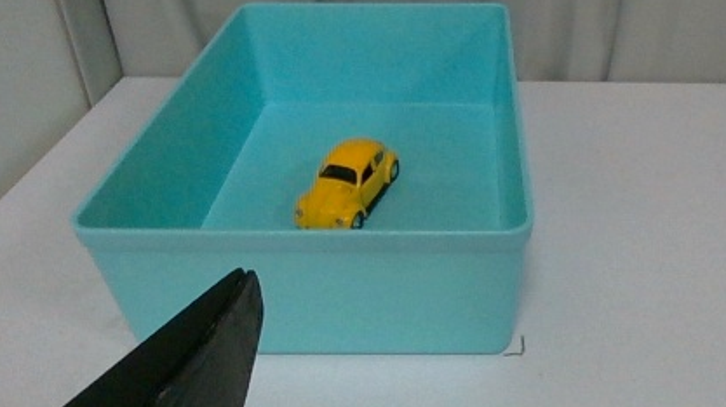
How far ahead along the tool axis is the toy located at (357,169) from the TCP? Round it. Write numbers in words. -> Thirty-three centimetres
Is the target, the toy located at (357,169), left or right of where the fingers are? -> Left
